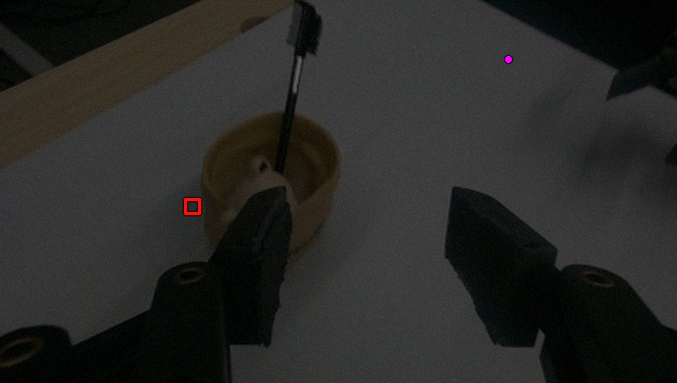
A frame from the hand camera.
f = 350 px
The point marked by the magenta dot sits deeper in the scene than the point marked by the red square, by 162 mm.
